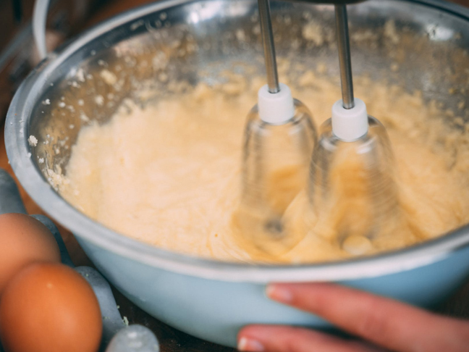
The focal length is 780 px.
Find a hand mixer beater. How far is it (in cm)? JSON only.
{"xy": [353, 166], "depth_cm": 40.3}
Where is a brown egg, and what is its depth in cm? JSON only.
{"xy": [51, 323], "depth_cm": 34.2}
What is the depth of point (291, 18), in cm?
51.1
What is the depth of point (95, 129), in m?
0.494
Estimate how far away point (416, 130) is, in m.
0.508
